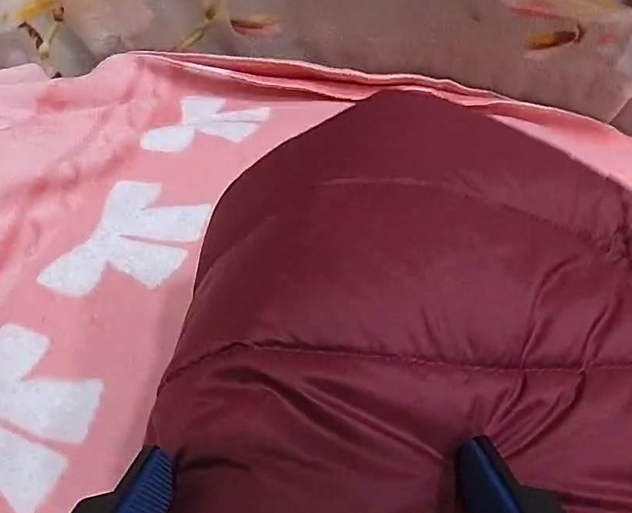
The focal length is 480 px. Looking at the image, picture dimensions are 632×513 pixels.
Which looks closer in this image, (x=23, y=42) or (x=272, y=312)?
(x=272, y=312)

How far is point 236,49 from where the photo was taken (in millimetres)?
424

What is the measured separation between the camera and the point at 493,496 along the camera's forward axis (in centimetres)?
8.8

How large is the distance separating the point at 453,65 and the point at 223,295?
13.89 inches

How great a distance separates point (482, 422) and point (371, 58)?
37.2 centimetres

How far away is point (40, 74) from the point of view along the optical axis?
1.383ft

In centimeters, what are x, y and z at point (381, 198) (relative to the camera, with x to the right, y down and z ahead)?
(2.0, -1.8, 14.6)

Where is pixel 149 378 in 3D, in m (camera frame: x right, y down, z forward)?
(-0.081, 0.058, 0.218)

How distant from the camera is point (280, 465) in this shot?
0.337 ft

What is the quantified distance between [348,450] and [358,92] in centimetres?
37.0

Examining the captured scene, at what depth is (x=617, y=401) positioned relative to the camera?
116mm

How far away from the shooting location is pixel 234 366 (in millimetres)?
116

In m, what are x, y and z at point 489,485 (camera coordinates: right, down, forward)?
(0.038, 0.049, 0.091)

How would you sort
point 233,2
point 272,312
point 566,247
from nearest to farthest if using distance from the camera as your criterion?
point 272,312 → point 566,247 → point 233,2

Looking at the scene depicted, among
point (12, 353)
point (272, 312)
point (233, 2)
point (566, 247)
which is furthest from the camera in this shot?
point (233, 2)

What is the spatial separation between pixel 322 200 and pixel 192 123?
0.280 metres

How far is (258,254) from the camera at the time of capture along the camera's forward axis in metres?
0.141

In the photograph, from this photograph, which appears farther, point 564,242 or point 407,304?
point 564,242

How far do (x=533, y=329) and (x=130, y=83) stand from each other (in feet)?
1.390

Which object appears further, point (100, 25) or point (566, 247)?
point (100, 25)

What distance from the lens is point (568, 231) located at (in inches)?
6.02

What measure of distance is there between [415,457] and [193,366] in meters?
0.061

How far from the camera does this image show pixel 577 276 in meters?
0.139
